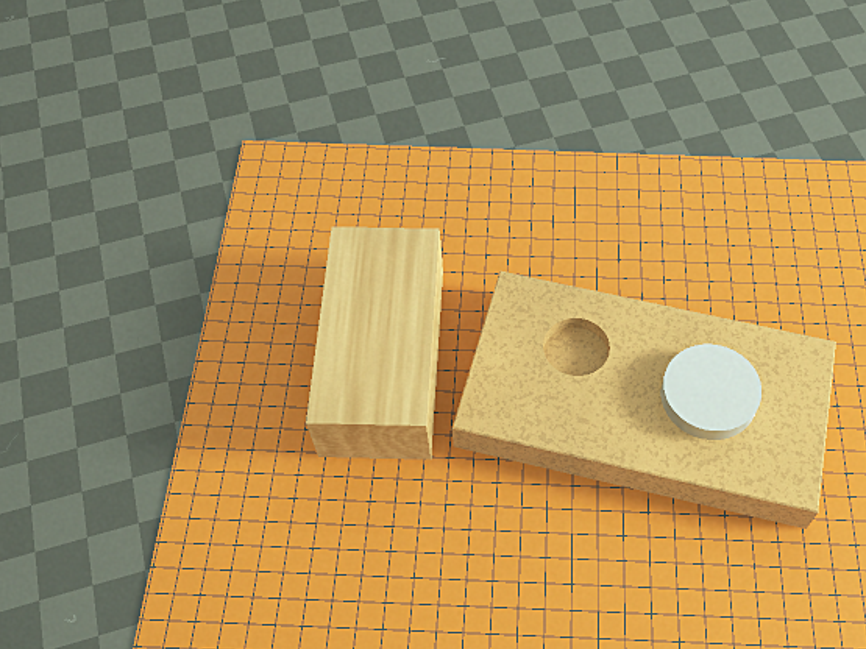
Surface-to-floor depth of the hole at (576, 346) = 0.6 centimeters
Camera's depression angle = 59°
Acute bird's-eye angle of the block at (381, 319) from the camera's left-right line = 87°
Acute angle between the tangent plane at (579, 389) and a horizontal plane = 0°
